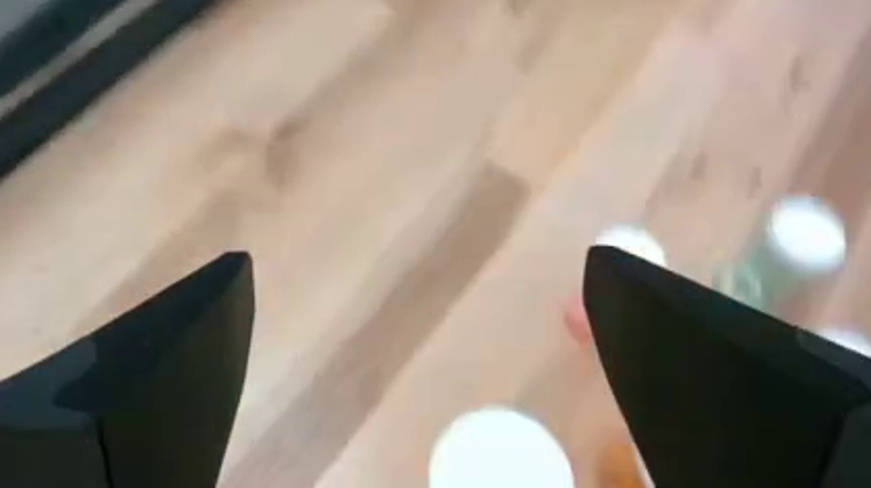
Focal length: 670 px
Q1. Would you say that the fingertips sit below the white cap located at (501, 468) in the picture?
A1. No.

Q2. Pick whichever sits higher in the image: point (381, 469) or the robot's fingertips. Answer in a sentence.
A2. In the image, the robot's fingertips appear higher than point (381, 469).

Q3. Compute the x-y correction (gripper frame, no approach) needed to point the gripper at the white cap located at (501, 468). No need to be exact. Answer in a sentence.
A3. Move the gripper 4cm right and 11cm down.

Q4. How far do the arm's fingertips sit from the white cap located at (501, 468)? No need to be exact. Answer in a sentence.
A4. It's 13cm.

